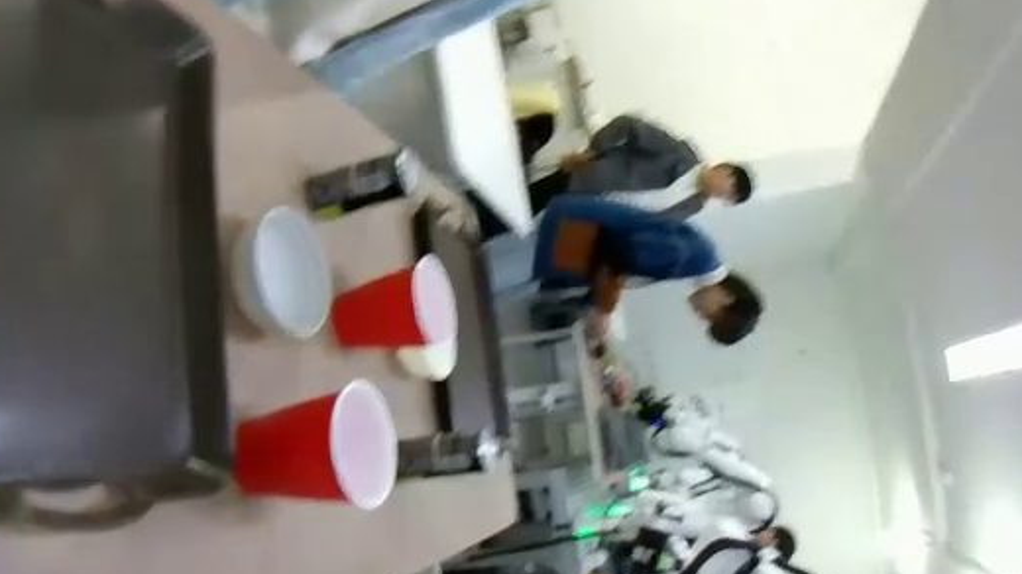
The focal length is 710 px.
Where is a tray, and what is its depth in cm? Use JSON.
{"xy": [52, 323], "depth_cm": 37.7}
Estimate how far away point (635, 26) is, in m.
3.944
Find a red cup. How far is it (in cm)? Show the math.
Location: (401, 309)
Edges: (384, 278), (406, 345)
Apparent size = √((406 - 384)² + (345 - 278)²) = 71 px
Real size ≈ 7.5 cm
Depth = focal length × real size / apparent size = 710 × 7.5 / 71 = 75.0 cm
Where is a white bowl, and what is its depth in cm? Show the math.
Location: (283, 284)
Edges: (282, 207), (282, 331)
Apparent size = 331 - 207 = 124 px
Real size ≈ 11.2 cm
Depth = focal length × real size / apparent size = 710 × 11.2 / 124 = 64.1 cm
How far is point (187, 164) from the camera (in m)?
0.521
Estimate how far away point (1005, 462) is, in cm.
269.9
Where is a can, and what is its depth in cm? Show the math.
Location: (362, 185)
Edges: (306, 202), (423, 167)
Apparent size = √((423 - 306)² + (202 - 167)²) = 122 px
Real size ≈ 12.8 cm
Depth = focal length × real size / apparent size = 710 × 12.8 / 122 = 74.5 cm
